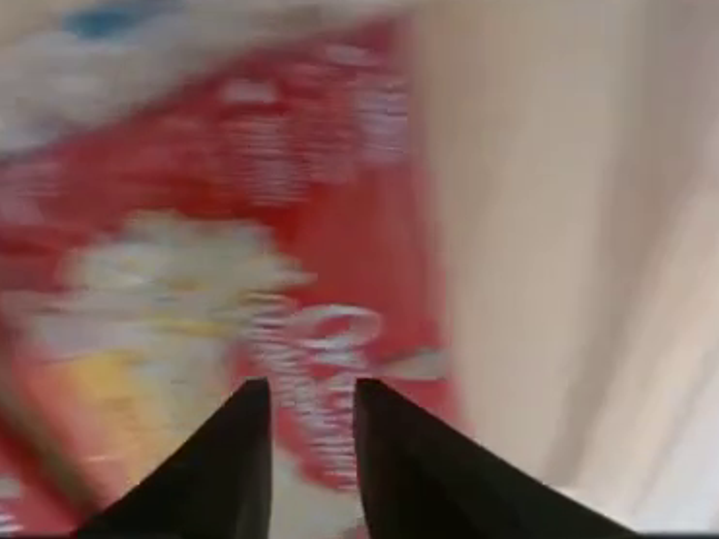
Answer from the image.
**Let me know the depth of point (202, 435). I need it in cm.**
I'd estimate 7.8 cm.

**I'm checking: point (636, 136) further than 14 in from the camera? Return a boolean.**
false

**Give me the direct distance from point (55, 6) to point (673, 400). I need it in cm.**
About 19.4 cm.

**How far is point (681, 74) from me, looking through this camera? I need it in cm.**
Close to 14.3 cm.

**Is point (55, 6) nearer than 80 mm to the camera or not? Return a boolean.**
false

